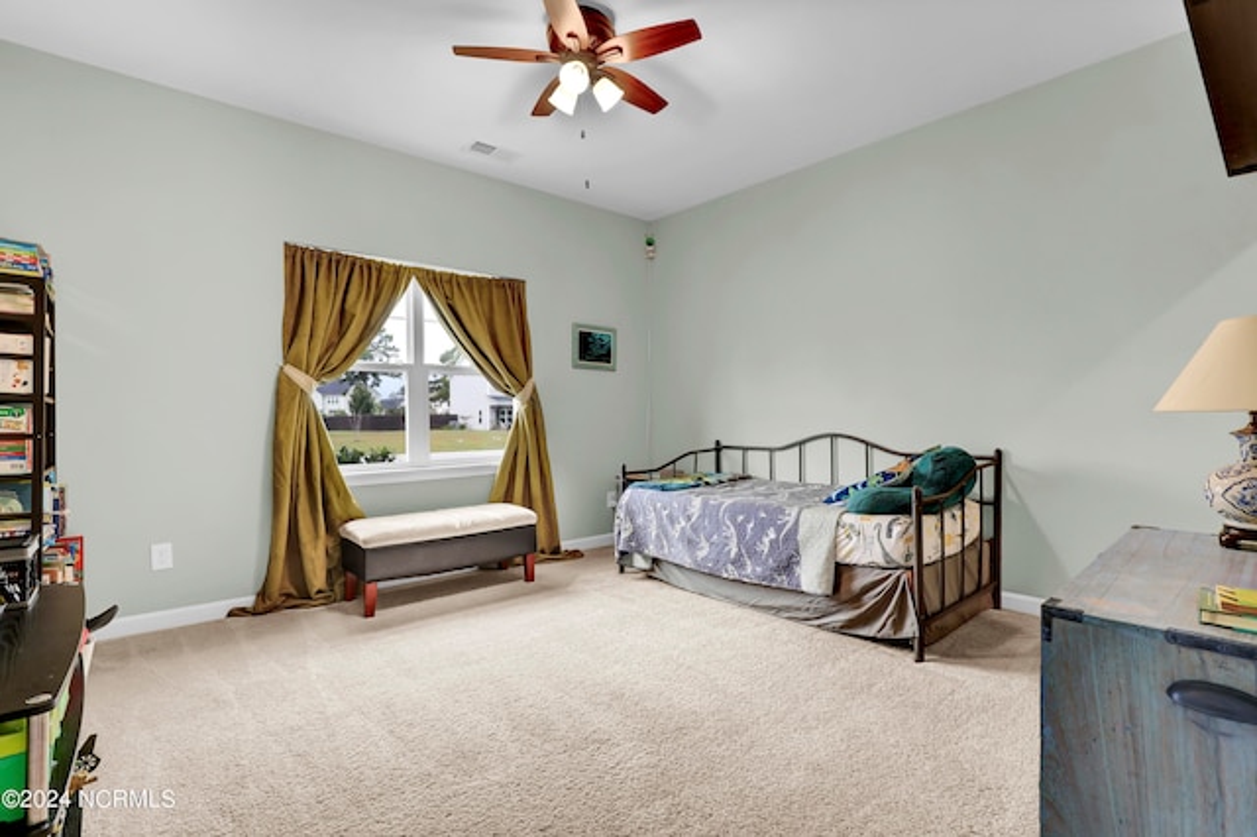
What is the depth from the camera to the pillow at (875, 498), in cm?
271.0
